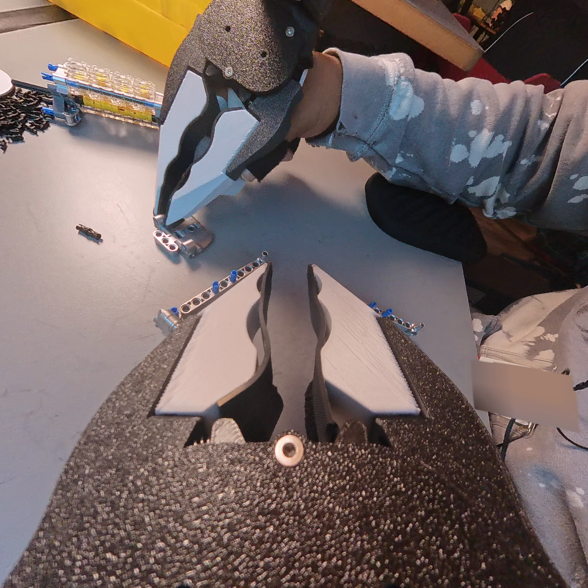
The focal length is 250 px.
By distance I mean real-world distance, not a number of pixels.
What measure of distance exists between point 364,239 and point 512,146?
0.16m

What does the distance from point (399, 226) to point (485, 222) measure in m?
2.51

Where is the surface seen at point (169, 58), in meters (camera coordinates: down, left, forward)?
(-0.303, 0.160, 0.317)

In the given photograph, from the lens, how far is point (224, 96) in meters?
0.19

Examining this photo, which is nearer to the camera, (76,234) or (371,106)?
(76,234)

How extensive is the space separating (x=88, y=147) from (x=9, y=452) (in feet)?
0.78

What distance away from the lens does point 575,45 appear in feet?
2.67

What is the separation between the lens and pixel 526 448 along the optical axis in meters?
0.19

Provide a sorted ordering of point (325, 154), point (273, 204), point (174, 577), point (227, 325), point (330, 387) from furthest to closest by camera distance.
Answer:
point (325, 154)
point (273, 204)
point (227, 325)
point (330, 387)
point (174, 577)

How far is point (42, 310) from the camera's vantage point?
149mm

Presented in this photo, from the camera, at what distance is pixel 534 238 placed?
2227 millimetres

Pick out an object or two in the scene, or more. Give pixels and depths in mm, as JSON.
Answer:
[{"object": "assembly", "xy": [184, 237], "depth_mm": 202}, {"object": "yellow box", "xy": [133, 25], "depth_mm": 301}]

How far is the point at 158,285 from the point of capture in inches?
7.10

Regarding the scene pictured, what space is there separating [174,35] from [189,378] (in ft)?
1.36

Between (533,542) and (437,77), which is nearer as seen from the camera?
(533,542)

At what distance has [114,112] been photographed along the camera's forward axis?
23.7 cm

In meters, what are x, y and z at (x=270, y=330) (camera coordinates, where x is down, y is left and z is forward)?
(0.028, 0.018, 0.192)

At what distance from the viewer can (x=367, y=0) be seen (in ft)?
1.36
